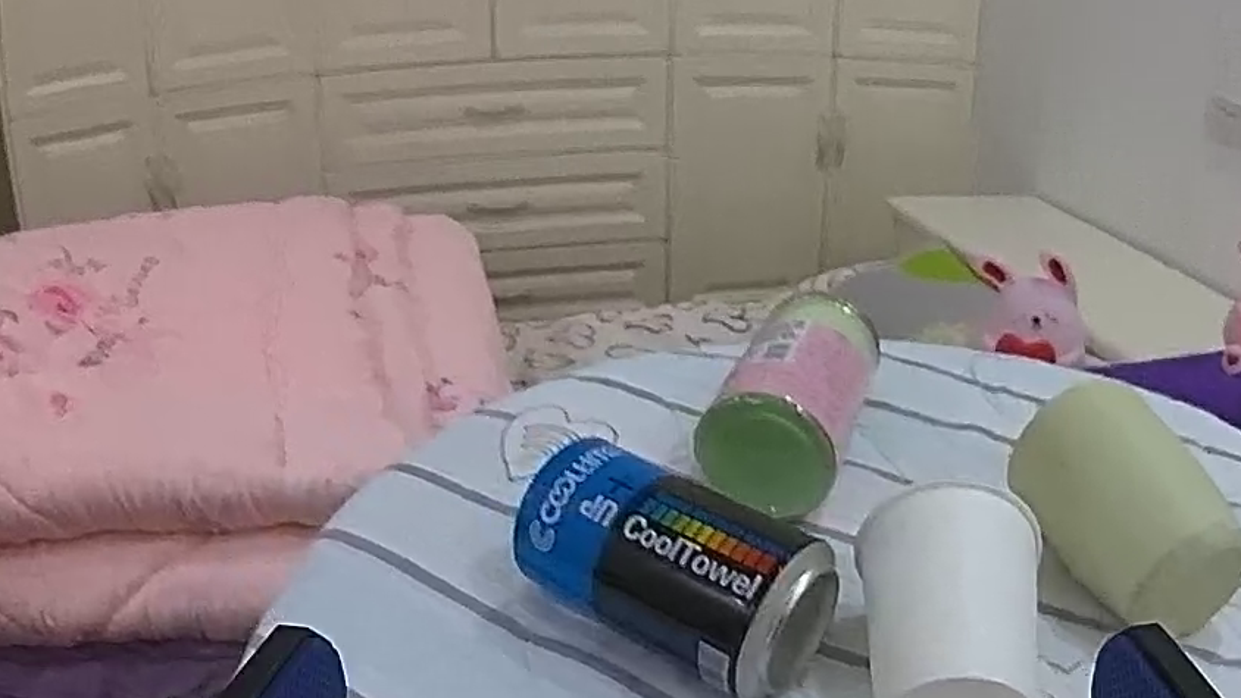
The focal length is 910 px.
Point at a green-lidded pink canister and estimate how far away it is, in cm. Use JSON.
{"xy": [769, 443], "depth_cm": 39.3}
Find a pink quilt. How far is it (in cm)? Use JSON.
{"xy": [108, 429], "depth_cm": 72.0}
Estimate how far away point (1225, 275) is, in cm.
140.8
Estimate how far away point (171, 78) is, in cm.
163.8
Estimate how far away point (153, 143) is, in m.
1.683
